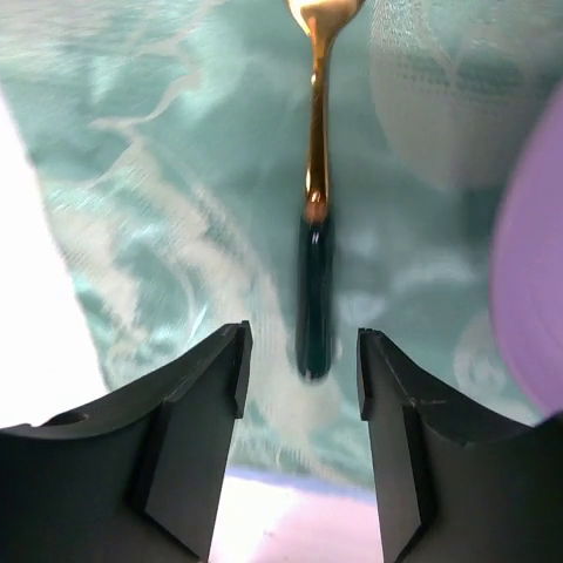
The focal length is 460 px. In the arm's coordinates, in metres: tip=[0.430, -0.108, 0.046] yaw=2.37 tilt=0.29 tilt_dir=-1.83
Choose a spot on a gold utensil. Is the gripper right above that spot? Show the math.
Gold utensil: at (317, 223)
Spot straight below the gripper: (313, 289)
Gap right in the image ≈ 0.001 m
Gap up in the image ≈ 0.029 m
Image right, in the arm's axes = (cos(yaw), sin(yaw)) = (cos(2.37), sin(2.37)) = (-0.717, 0.697)
Image up, in the arm's axes = (-sin(yaw), cos(yaw)) = (-0.697, -0.717)
Move = gap right * image right + gap up * image up = 0.001 * (-0.717, 0.697) + 0.029 * (-0.697, -0.717) = (-0.021, -0.020) m
Goal = tip + move = (0.430, -0.108) + (-0.021, -0.020) = (0.409, -0.128) m
Distance to move = sqrt((-0.021)^2 + (-0.020)^2) = 0.029 m
Lined up (within 0.02 m)? 0.029 >= 0.02, so no
